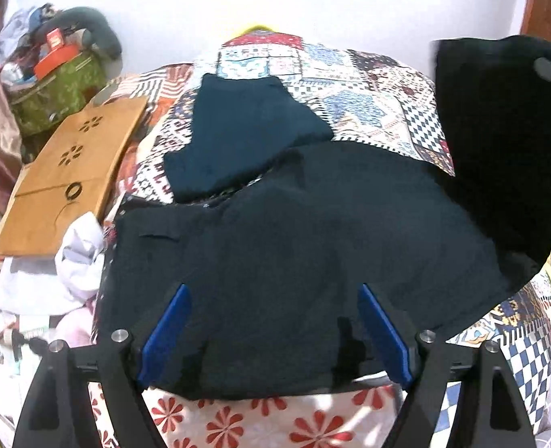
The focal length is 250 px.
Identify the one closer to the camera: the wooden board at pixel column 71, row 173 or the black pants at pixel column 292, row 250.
black pants
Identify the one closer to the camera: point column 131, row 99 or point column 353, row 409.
point column 353, row 409
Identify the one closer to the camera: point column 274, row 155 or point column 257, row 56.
point column 274, row 155
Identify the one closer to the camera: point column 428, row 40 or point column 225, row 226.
point column 225, row 226
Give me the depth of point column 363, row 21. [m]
1.084
